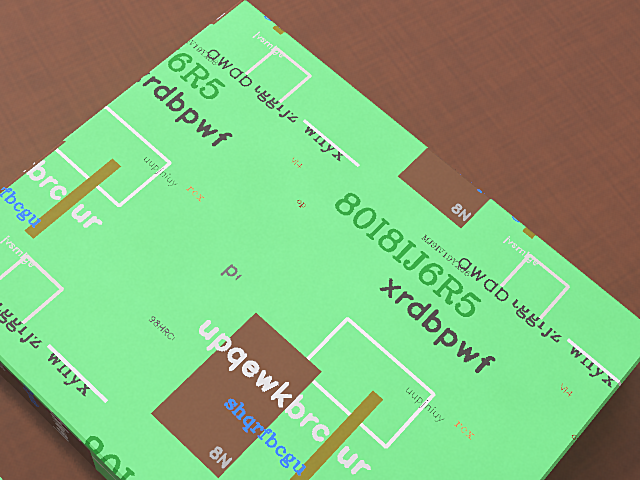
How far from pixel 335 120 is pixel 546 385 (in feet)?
0.306

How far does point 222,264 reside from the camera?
27.8 centimetres

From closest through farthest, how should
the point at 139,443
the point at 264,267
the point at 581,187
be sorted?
the point at 139,443
the point at 264,267
the point at 581,187

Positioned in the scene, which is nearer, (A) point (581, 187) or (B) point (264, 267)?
(B) point (264, 267)

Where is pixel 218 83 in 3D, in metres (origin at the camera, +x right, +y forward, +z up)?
(-0.029, 0.303, 0.044)

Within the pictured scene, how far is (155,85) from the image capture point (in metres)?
0.300

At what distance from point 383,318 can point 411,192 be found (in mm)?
39

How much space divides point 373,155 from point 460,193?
2.6 cm

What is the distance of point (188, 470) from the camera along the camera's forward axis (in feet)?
0.833

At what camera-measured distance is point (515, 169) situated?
327mm

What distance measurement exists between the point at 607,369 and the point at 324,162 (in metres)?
0.093

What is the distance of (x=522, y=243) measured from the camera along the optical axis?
0.290m

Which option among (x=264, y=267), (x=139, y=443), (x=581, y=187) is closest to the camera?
(x=139, y=443)

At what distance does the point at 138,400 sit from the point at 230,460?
27 mm

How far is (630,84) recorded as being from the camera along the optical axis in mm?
345

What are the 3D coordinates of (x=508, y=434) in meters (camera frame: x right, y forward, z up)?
(0.047, 0.266, -0.048)

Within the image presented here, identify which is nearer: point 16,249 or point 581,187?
point 16,249

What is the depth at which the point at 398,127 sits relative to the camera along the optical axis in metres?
0.303

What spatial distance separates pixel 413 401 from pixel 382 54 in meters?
0.123

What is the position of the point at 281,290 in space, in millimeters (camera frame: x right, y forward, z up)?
(-10, 277, -13)

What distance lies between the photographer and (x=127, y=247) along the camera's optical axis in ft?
0.910

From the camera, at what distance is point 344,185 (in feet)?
0.959
